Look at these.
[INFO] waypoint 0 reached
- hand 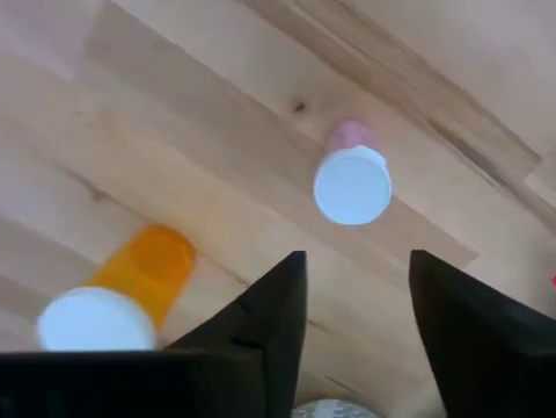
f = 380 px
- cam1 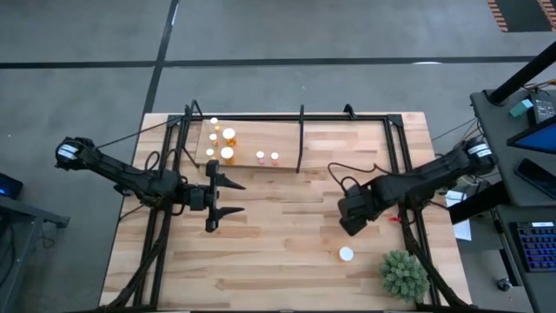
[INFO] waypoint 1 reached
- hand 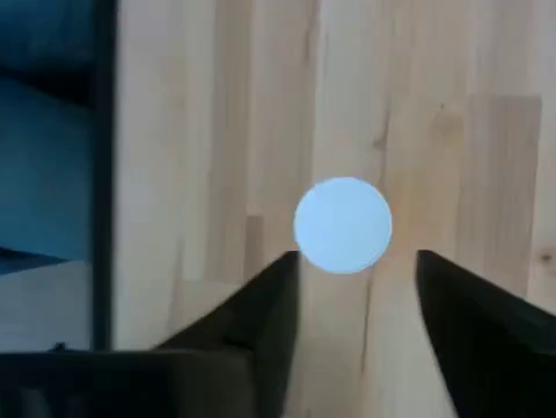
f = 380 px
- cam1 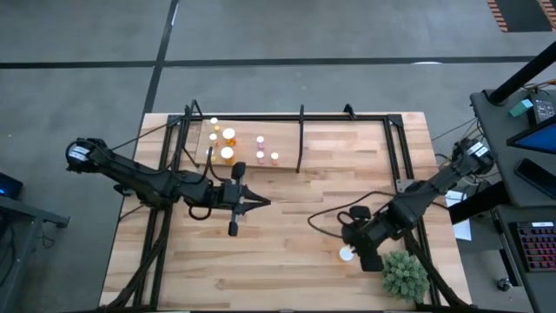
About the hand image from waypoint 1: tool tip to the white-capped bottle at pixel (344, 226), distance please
0.062m

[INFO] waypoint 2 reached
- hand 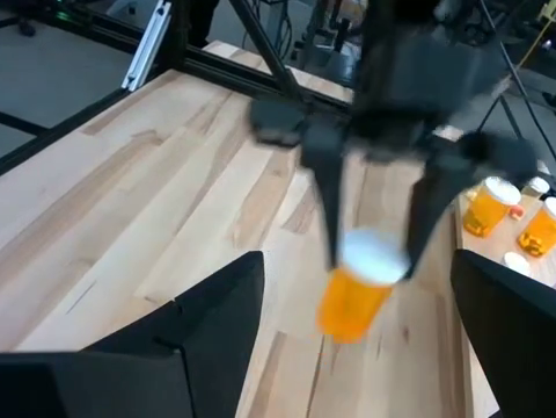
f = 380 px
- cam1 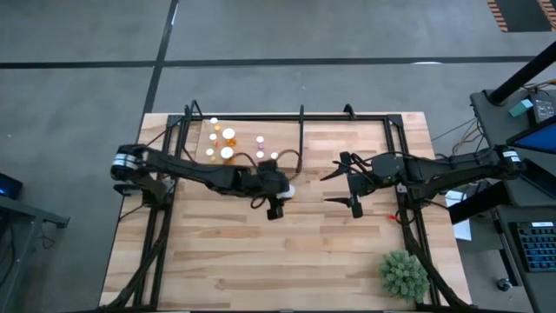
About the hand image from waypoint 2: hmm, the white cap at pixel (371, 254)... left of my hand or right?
right

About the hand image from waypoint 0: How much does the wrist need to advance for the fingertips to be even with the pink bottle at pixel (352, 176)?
0.024m

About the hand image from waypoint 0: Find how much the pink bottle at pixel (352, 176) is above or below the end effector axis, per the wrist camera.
up by 0.020m

